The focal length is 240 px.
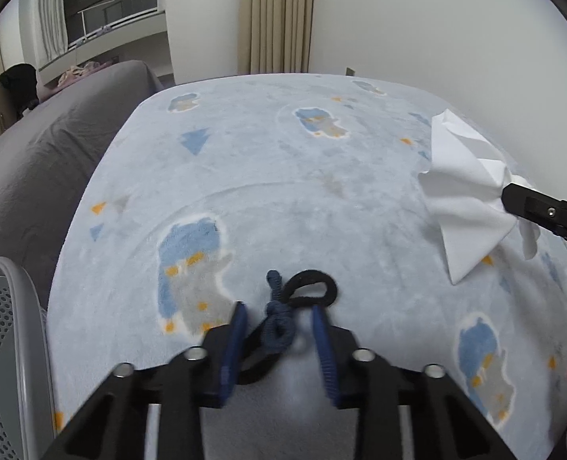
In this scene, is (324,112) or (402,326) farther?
(324,112)

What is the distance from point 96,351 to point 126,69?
1.04 metres

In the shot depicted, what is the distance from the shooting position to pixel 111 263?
0.14 meters

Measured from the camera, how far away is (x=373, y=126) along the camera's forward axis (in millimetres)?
281

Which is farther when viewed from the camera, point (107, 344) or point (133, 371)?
point (107, 344)

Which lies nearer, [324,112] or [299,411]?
[299,411]

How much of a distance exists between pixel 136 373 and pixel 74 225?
0.18 m

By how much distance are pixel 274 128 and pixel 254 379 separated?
24.2cm

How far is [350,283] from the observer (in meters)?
0.14

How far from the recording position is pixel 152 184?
0.19 m

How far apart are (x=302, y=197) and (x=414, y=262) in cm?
9.6

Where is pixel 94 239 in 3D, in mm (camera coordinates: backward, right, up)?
(-151, -151, -4)

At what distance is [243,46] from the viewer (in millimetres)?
1400

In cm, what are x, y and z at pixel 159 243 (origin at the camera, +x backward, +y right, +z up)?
(-15.3, -8.6, -0.8)

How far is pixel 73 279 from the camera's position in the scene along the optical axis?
128 mm

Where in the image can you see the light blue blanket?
(279, 173)

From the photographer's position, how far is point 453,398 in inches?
1.80

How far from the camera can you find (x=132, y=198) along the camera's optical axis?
0.18 metres
